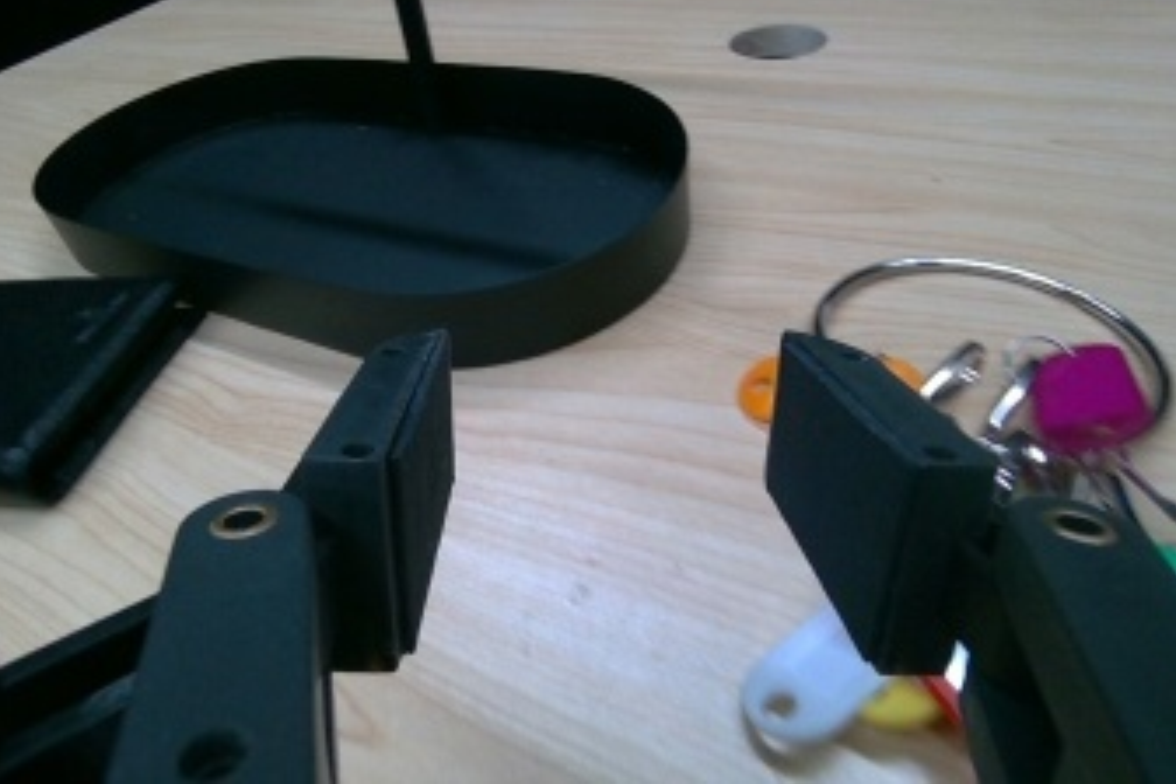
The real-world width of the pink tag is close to 25 mm.
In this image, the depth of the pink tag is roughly 175 mm.
